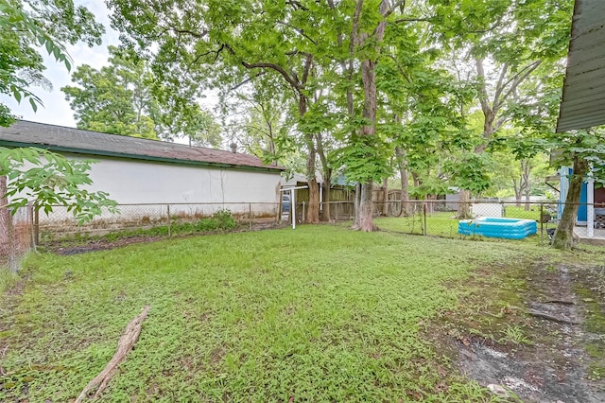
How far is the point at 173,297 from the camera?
10.1 feet

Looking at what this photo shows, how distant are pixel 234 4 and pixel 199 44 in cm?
308

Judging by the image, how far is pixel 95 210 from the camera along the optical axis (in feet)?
5.13

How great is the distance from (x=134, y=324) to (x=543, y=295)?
4847 mm

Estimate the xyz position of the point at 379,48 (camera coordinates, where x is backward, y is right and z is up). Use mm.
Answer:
(-7027, 2222, 4403)

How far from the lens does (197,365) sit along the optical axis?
1878mm

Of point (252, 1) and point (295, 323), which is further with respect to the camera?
point (252, 1)

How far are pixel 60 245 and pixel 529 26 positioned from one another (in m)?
13.3

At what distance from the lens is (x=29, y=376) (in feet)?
5.81

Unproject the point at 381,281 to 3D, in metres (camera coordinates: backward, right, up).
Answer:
(-3.56, 1.15, -1.17)

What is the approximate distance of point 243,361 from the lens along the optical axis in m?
1.91

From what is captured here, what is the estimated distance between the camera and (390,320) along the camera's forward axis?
2484mm

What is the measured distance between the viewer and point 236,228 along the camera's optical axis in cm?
942

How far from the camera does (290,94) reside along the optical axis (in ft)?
36.6

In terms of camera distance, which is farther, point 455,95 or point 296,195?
point 296,195

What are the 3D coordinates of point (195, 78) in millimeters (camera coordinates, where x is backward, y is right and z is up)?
(-9523, -4193, 4821)

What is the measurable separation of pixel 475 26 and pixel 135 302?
9.49 meters

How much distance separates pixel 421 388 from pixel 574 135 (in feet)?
18.2

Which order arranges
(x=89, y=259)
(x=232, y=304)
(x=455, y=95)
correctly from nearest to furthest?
(x=232, y=304) < (x=89, y=259) < (x=455, y=95)

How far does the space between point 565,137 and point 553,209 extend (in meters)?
10.1

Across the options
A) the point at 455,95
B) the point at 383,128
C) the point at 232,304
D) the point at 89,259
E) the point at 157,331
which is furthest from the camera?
the point at 383,128

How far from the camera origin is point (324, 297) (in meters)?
3.04
